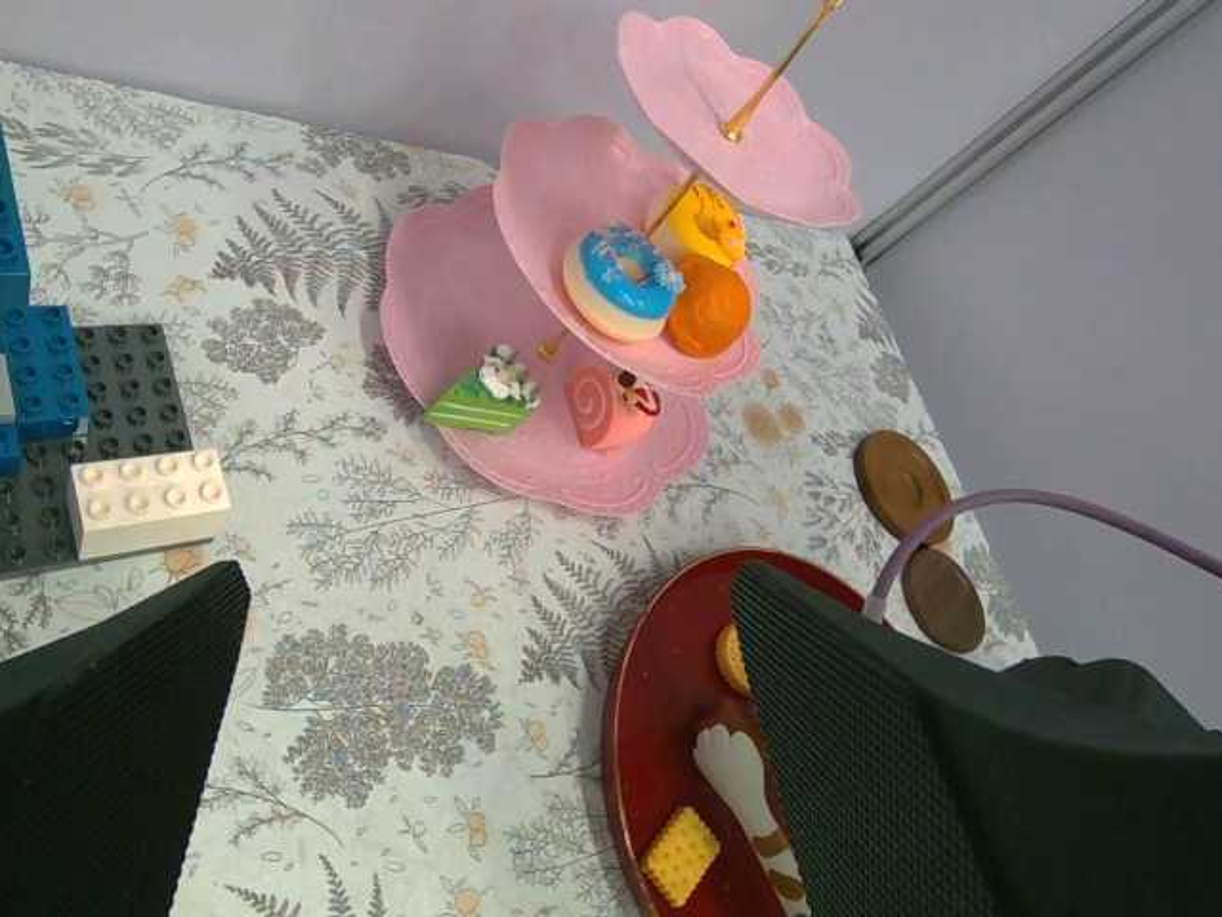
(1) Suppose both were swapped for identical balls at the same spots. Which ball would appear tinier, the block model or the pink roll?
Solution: The pink roll
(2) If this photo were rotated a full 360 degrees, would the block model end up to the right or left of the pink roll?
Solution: Left
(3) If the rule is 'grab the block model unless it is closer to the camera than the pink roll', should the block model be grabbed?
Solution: No
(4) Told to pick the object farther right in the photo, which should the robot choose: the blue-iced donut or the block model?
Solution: The blue-iced donut
